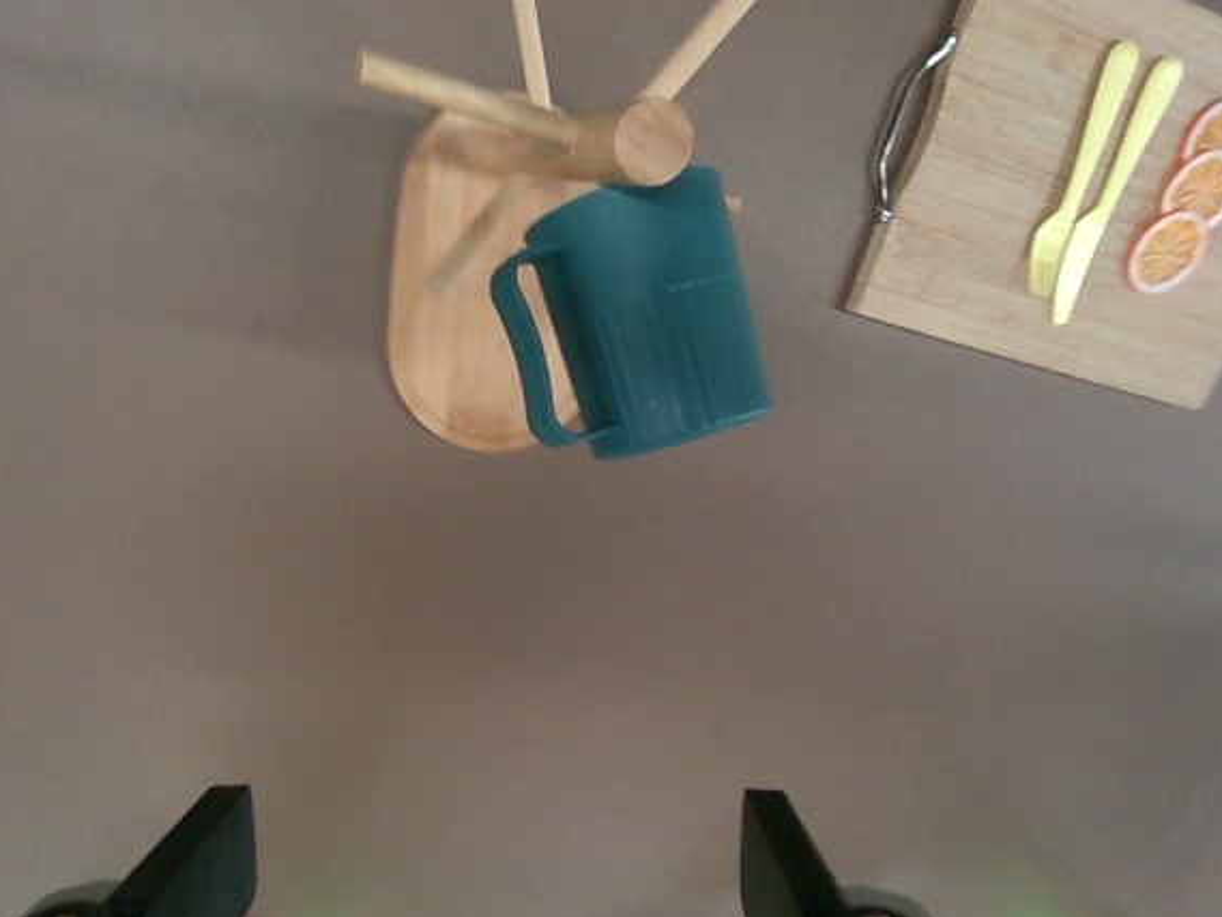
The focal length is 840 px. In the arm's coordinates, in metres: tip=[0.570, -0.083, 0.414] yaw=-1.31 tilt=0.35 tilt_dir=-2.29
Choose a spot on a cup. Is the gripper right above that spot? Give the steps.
Cup: at (636, 263)
Where the gripper would land: (406, 395)
Error right in the picture: about 0.081 m
Error up in the picture: about 0.094 m
Picture right, in the arm's axes = (cos(yaw), sin(yaw)) = (cos(-1.31), sin(-1.31)) = (0.258, -0.966)
Picture up, in the arm's axes = (-sin(yaw), cos(yaw)) = (0.966, 0.258)
Move = error right * picture right + error up * picture up = 0.081 * (0.258, -0.966) + 0.094 * (0.966, 0.258) = (0.112, -0.054) m
Target = tip + move = (0.570, -0.083) + (0.112, -0.054) = (0.682, -0.137) m
Distance to move = sqrt(0.112^2 + (-0.054)^2) = 0.124 m
Lined up (within 0.02 m)? 0.124 >= 0.02, so no
